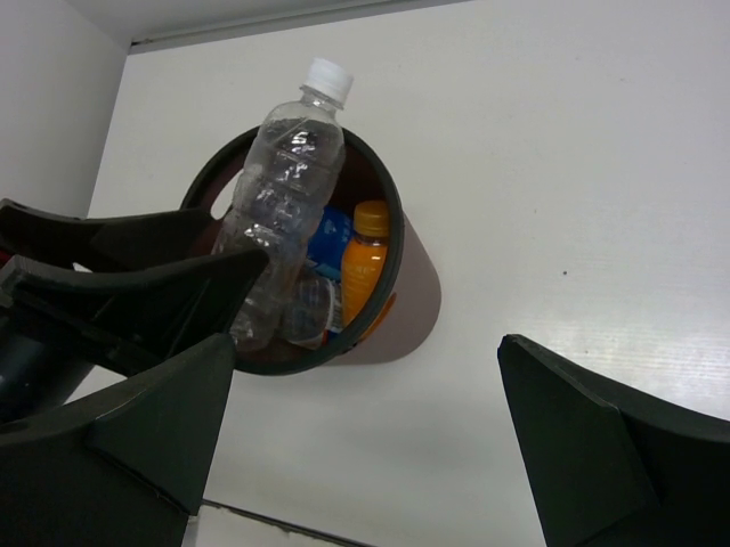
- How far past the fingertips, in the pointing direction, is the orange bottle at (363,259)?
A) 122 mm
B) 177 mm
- B
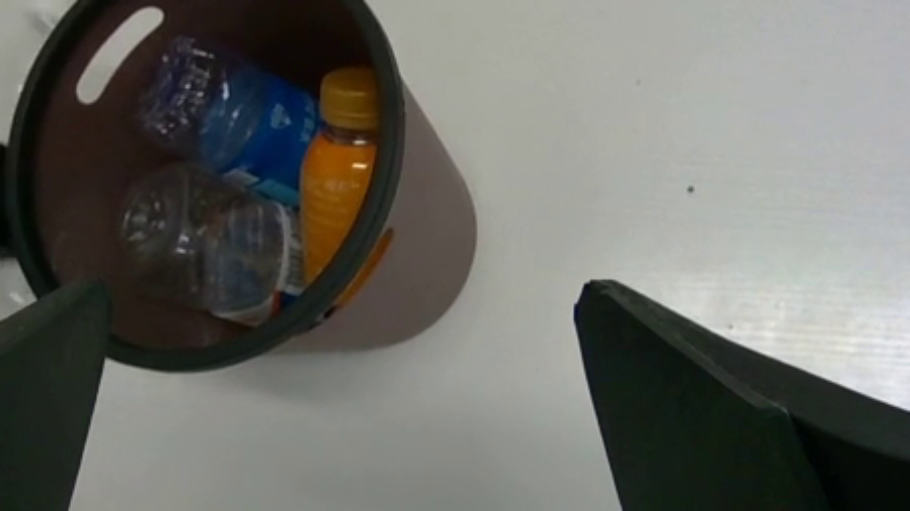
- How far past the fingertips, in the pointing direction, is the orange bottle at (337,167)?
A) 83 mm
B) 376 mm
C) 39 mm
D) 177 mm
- D
